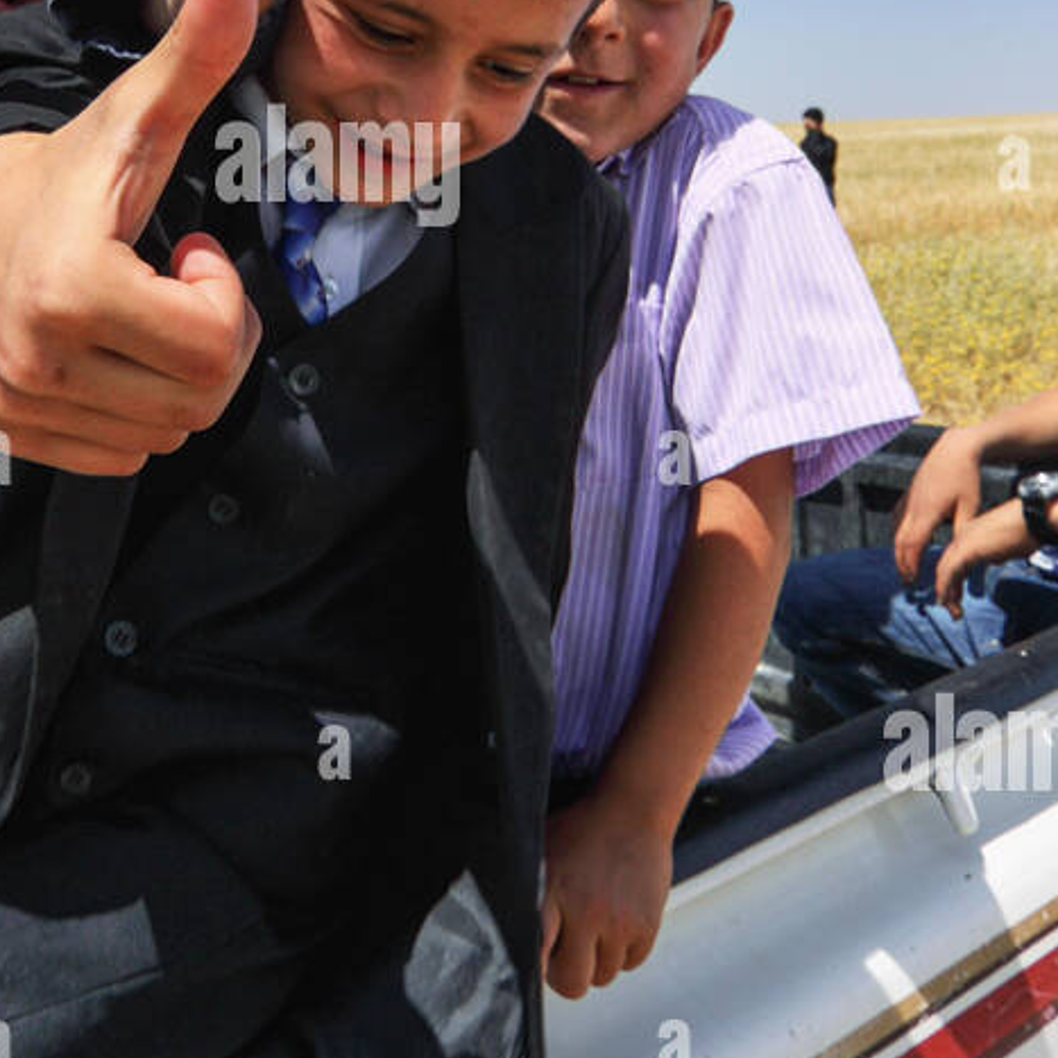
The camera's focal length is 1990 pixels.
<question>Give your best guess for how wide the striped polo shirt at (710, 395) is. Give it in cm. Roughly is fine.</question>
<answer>40 cm.</answer>
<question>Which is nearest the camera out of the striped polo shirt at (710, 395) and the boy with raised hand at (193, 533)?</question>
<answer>The boy with raised hand.</answer>
